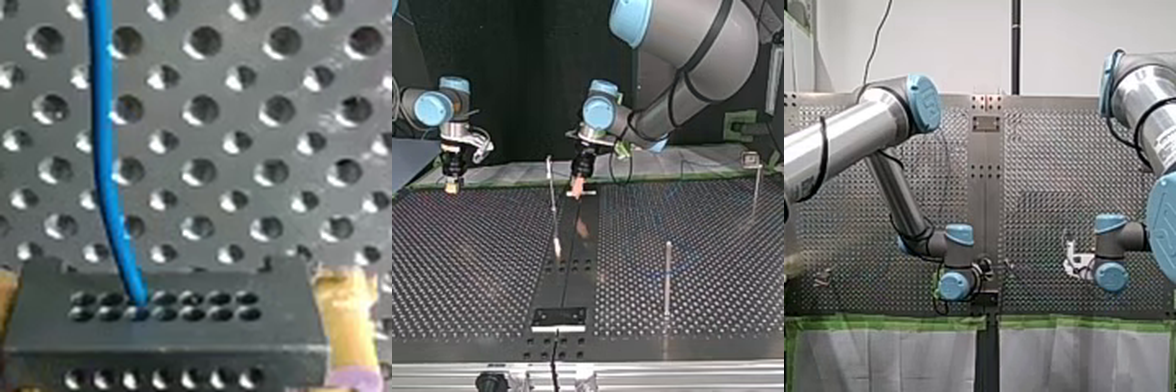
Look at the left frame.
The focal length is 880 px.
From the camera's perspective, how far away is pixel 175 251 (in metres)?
0.266

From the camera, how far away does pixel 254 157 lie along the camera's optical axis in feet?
0.796

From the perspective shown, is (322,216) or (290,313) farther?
(322,216)

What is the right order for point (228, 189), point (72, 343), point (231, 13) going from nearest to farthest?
point (72, 343)
point (231, 13)
point (228, 189)

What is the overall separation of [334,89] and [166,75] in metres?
0.044

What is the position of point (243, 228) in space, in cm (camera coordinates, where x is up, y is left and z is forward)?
(-0.9, -1.4, 25.8)

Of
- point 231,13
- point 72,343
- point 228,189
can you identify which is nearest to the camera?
point 72,343

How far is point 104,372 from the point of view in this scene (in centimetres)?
11.4

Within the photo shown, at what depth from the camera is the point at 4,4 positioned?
0.721 ft

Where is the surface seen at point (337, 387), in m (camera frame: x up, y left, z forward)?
(-0.025, -0.018, 0.116)

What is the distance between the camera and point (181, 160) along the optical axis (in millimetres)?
243

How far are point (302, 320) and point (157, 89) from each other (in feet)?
0.408

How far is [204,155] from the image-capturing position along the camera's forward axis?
243 millimetres

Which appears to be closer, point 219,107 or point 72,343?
point 72,343

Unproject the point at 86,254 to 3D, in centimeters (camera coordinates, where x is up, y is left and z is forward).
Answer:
(-1.8, 3.3, 26.5)

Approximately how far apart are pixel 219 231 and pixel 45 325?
0.479 feet

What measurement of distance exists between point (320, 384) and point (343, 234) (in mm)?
150

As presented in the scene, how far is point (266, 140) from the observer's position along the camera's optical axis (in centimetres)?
23.9

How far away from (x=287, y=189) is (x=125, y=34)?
0.064m

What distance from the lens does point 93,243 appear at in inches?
10.28

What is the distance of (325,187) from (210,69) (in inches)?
1.94

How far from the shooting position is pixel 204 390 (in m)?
0.114
